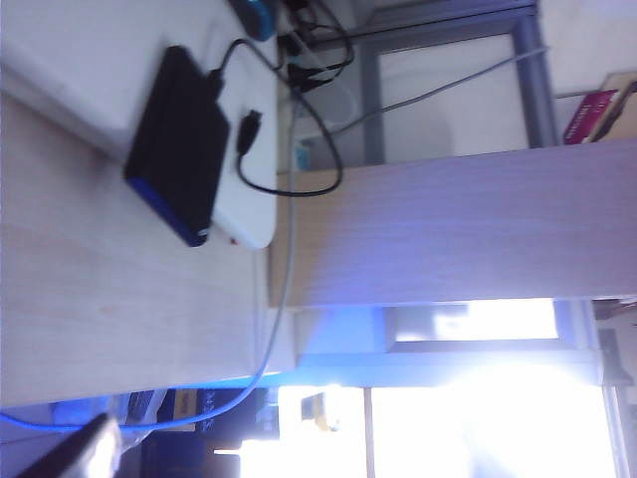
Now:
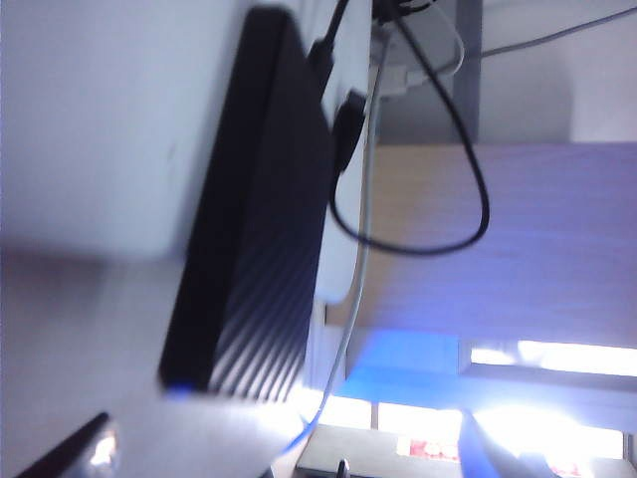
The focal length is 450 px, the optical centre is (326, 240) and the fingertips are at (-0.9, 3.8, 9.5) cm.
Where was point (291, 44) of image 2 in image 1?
[189, 63]
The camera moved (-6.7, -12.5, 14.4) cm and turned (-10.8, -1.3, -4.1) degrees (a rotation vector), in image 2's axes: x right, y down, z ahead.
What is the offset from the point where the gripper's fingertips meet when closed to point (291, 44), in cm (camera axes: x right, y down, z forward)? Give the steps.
In image 1: (189, 63)
Lens distortion: small
Corrected for the turn = (189, 63) rotated by (10.8, 1.3, 4.1) degrees = (204, -53)
Parallax in y = -53 − 44 = -97 px
Pixels from centre = -53 − 240 = -293 px
Depth = (focal length × move down − pixels from centre × move ahead) / parallax = (450 × (-12.5) − (-293) × 14.4) / (-97) = (-5625 − (-4219.2)) / (-97) = -1405.8 / (-97) = 14.5 cm
Right of the camera = (x − centre x) × depth / focal length = (291 − 326) × 14.5 / 450 = -1.1 cm
Down from the camera = (y − centre y) × depth / focal length = (44 − 240) × 14.5 / 450 = -6.3 cm
Offset = (right, down, depth) − fingertips = (-1.1, -6.3, 14.5) − (-0.9, 3.8, 9.5) = (-0.2, -10.1, 5.0) cm
Would the fingertips close on that exact spot? no
